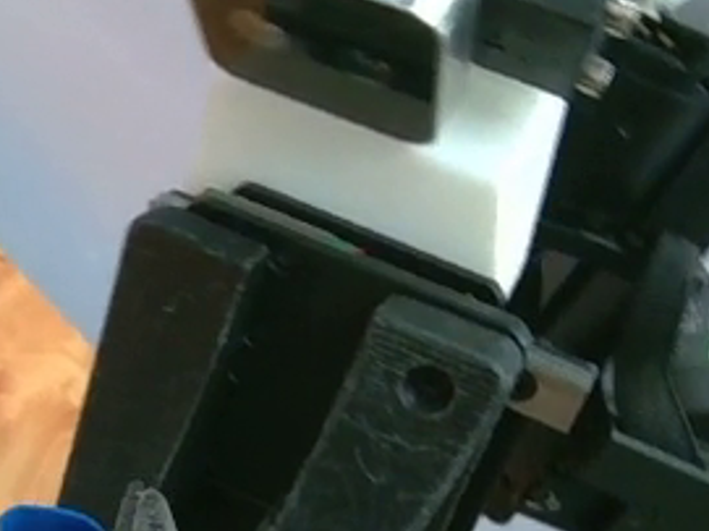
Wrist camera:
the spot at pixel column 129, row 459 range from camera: 18 cm
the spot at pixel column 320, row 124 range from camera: 19 cm
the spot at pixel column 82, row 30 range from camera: 67 cm
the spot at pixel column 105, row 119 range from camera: 68 cm
